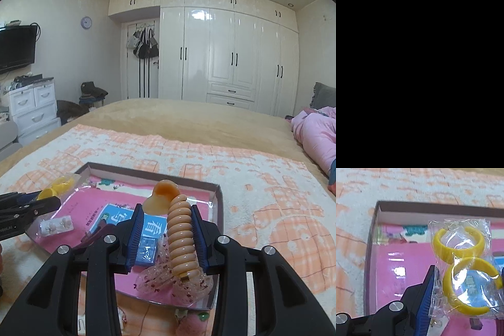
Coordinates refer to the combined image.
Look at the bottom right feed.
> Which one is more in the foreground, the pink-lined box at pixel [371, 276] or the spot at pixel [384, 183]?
pink-lined box at pixel [371, 276]
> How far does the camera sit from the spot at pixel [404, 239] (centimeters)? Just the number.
25.8
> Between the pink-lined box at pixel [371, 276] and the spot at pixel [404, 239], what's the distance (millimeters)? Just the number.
88
